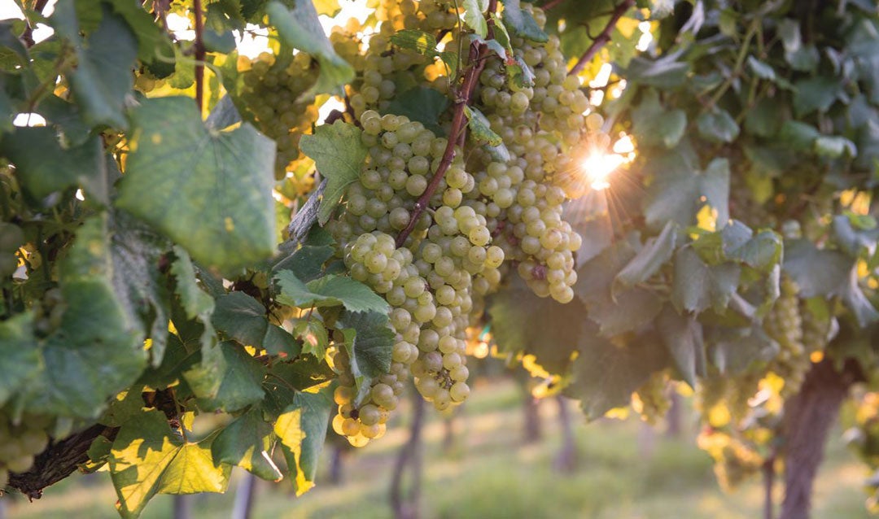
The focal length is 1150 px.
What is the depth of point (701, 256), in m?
0.916
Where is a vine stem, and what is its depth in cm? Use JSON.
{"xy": [452, 138], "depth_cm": 71.9}
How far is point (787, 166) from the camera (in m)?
1.157
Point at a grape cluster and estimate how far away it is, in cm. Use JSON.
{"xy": [535, 163], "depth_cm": 80.1}
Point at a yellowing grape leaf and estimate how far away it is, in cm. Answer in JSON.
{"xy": [200, 185], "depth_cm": 59.7}
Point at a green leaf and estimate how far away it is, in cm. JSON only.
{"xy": [87, 334], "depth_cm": 57.7}
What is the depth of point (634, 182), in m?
1.055
